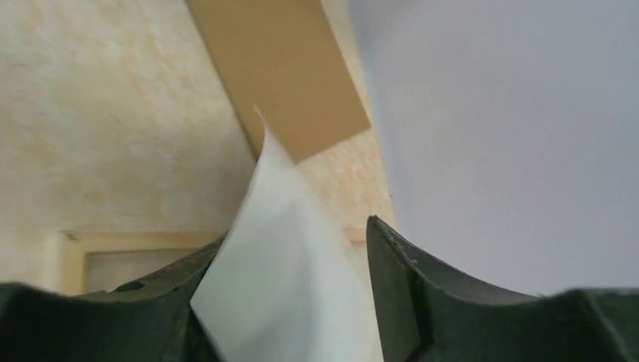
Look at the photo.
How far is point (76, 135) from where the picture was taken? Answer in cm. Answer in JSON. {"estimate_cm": 26.2}
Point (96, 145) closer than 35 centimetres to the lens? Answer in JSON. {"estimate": true}
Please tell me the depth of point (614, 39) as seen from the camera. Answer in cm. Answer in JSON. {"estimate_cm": 45.2}
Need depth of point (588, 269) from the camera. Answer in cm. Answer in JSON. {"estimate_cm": 47.1}
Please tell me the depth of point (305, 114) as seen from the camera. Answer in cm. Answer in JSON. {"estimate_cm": 48.7}
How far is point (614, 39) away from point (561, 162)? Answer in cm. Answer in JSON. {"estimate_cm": 18.0}
